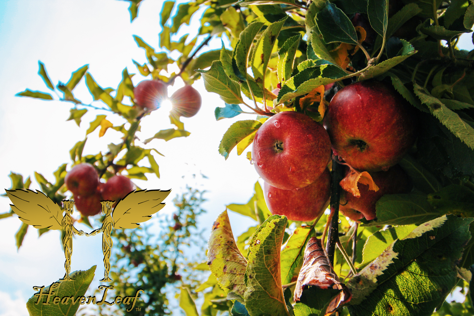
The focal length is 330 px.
Quick one: is the ripe red apple seen at (370, 125) under 3.3 centimeters wide? no
Ignore everything else; how wide is the cluster of apples seen at (348, 138)? I need it in cm. 14.0
Tell me how far into the scene the cluster of apples seen at (348, 138) sits, measured from the camera. I need it in cm. 27.6
